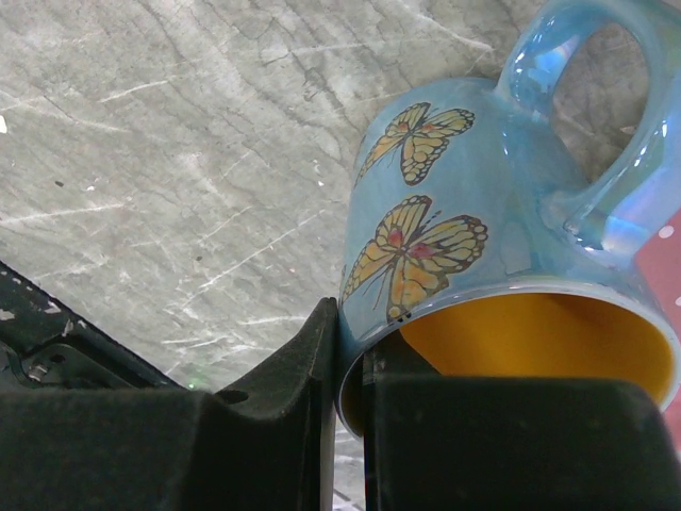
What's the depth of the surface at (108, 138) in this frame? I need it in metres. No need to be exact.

Around 0.21 m

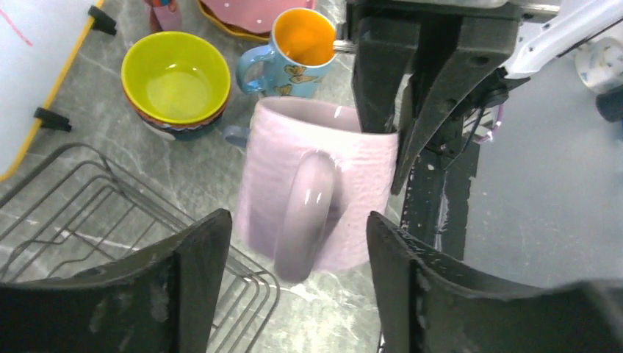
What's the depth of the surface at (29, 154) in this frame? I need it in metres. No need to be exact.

Around 0.37 m

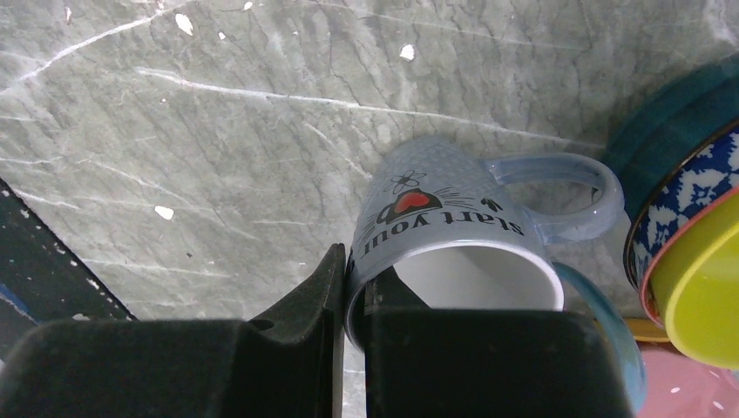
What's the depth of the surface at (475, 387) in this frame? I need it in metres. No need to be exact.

Around 0.03 m

